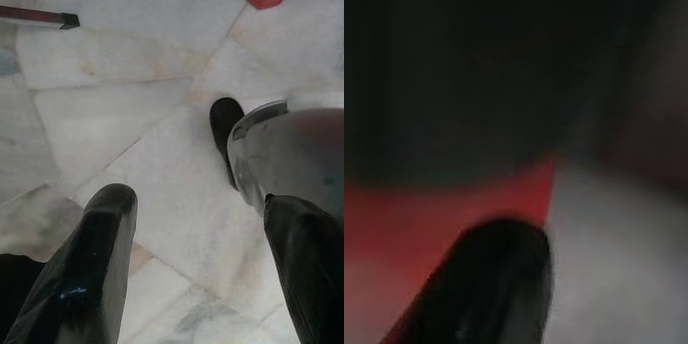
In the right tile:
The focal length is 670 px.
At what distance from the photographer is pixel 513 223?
0.10 meters

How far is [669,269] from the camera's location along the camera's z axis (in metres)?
0.87

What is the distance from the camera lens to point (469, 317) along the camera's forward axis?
0.222ft

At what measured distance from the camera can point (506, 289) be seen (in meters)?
0.07

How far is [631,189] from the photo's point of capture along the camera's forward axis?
0.78 meters
